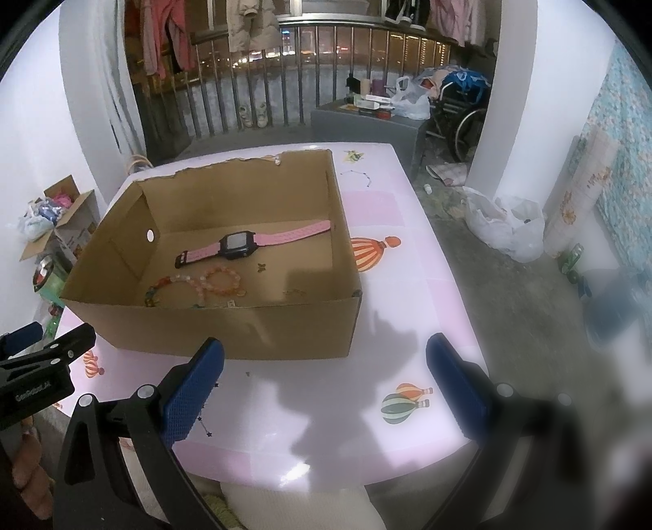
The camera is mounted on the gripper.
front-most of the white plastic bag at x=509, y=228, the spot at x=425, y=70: white plastic bag at x=509, y=228
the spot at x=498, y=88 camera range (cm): 73.3
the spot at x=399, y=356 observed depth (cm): 22.9
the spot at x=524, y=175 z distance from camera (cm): 86.8
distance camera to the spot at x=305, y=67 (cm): 156.3
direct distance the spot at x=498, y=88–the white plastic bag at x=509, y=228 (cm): 69.9
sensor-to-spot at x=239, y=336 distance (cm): 18.2
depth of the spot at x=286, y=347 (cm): 20.2
